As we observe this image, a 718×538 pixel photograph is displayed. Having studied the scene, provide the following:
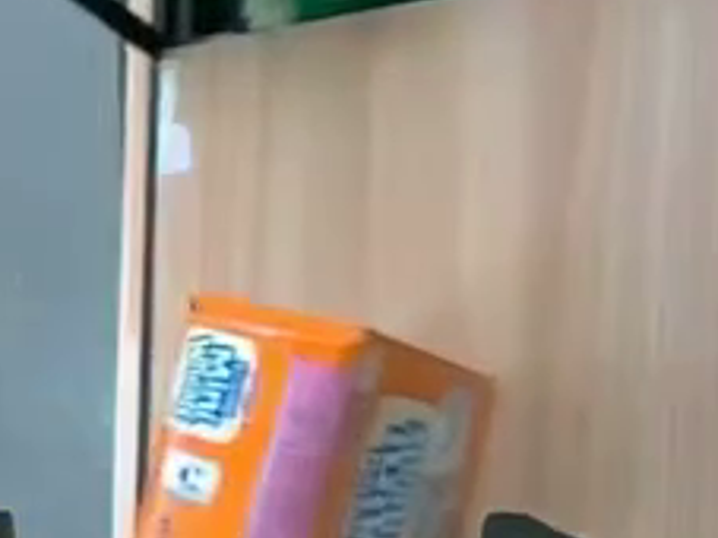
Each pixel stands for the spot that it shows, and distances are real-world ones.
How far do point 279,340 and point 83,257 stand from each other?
3.990 feet

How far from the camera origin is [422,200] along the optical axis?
1.098 feet

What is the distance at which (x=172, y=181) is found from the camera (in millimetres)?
364

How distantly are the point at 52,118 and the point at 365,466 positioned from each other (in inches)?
51.08

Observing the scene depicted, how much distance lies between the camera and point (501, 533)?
104 mm

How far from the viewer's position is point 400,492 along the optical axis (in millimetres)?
250

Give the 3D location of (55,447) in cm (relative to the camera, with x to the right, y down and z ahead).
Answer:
(-41.2, 24.1, 133.3)

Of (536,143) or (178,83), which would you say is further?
(178,83)

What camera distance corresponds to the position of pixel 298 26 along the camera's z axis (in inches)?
14.12

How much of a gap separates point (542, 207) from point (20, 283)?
1196mm

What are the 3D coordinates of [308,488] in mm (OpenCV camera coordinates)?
(-11, 44, 204)

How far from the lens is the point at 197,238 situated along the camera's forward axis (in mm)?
357

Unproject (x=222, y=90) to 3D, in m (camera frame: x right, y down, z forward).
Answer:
(-0.049, -0.062, 0.364)

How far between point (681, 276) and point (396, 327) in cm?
8.1

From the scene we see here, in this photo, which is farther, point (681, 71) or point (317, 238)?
point (317, 238)

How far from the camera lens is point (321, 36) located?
355mm

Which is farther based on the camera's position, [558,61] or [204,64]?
[204,64]

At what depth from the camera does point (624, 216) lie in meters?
0.32

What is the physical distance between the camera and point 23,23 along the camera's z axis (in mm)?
1464

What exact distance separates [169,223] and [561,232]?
0.13m
